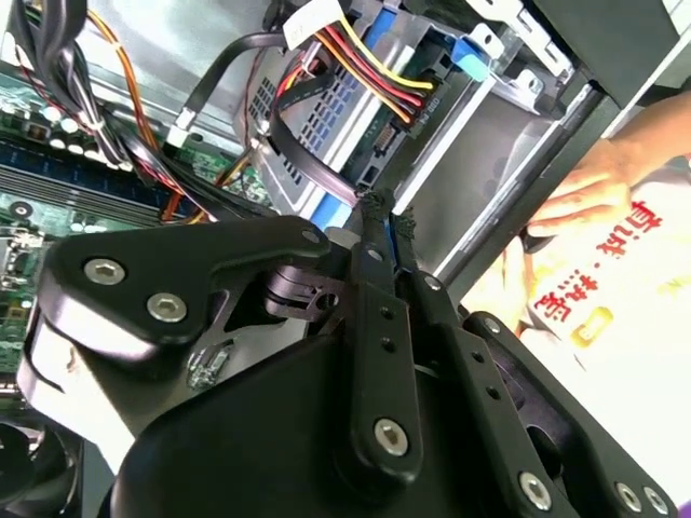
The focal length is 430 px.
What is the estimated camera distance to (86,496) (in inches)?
11.72

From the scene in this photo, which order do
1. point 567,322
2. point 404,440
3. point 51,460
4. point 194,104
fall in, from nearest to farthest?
point 404,440
point 194,104
point 51,460
point 567,322

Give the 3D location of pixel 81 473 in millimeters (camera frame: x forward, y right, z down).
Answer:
(308, -191, 158)

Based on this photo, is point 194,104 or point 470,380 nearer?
point 470,380

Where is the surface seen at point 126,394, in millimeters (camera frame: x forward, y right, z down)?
(66, -34, 21)

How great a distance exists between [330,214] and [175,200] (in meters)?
0.123

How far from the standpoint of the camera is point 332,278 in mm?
111

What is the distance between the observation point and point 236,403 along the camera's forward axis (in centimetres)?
6.6

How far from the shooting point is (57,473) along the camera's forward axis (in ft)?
0.969

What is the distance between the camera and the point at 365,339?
81mm

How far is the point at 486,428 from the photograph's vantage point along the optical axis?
7.3 cm

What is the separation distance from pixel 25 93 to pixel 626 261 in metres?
0.757

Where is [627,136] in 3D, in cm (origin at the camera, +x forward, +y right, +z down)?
(49.9, 33.4, -14.2)

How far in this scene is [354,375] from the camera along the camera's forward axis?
7.2cm

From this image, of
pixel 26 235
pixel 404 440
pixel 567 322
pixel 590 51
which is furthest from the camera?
pixel 567 322

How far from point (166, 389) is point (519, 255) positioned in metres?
0.437

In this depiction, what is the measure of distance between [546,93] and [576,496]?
16.6cm

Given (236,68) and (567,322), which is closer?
(236,68)

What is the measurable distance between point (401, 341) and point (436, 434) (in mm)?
18

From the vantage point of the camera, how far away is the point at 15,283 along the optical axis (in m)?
0.292

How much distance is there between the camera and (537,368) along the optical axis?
10.7cm

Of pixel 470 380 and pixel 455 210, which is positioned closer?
pixel 470 380

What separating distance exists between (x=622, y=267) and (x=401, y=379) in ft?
2.380
